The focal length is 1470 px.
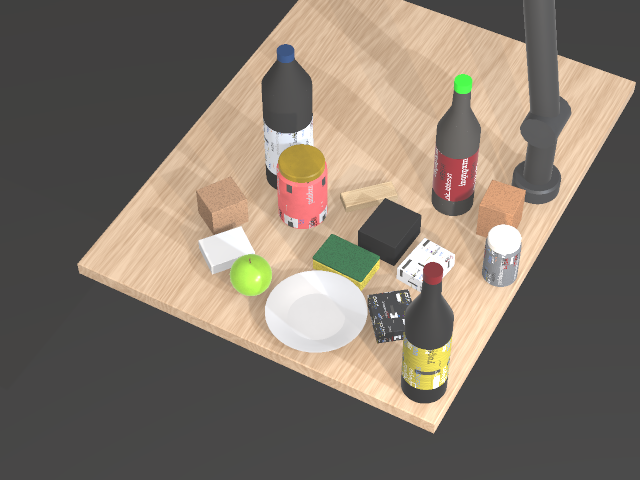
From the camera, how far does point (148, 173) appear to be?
392.7 cm

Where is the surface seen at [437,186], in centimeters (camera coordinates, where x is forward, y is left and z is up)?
(260.2, -20.8, 9.5)

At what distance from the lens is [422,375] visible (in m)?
2.322

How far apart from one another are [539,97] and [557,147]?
0.284 metres

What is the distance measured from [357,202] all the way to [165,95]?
5.238ft

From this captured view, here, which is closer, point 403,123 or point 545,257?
point 403,123

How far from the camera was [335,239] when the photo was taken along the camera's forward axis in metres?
2.565

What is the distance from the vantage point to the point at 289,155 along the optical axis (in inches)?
100.36

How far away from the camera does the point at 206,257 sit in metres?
2.556

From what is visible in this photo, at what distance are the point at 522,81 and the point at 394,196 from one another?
0.405 metres

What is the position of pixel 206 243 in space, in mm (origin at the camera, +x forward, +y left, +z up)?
(2573, 199, -6)

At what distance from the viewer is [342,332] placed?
2466 mm

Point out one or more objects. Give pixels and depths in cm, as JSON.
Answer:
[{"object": "sponge", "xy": [346, 260], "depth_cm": 253.5}]

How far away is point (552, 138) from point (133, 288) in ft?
2.517

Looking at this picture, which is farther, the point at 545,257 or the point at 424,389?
the point at 545,257

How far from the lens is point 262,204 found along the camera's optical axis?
8.729ft

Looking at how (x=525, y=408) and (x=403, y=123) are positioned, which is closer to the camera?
(x=403, y=123)

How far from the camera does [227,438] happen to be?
3.394 metres
